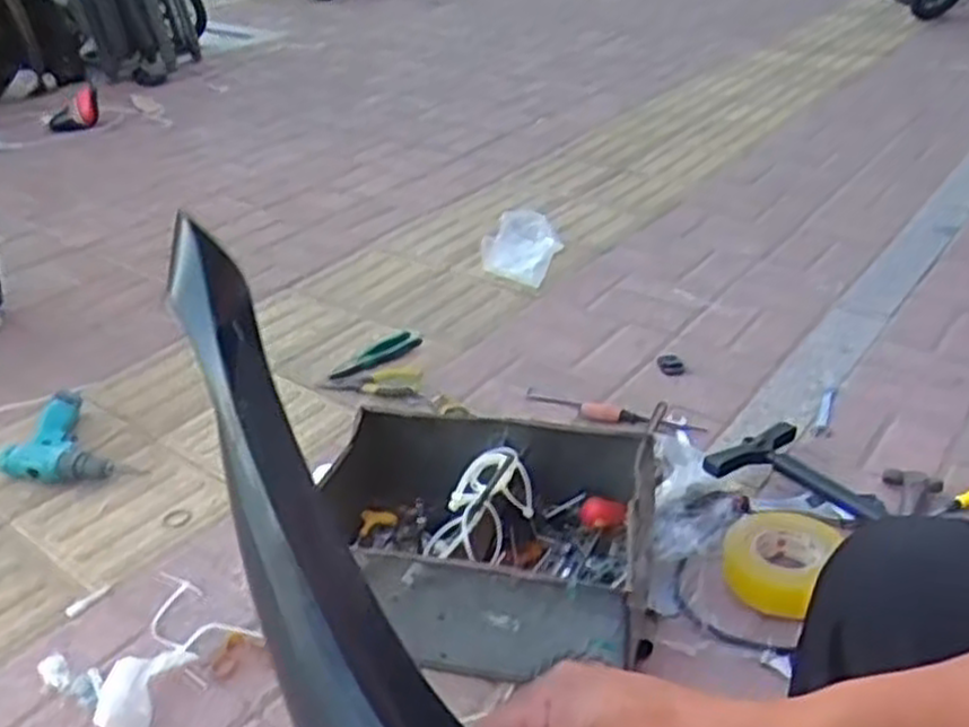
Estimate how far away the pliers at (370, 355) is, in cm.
157.4
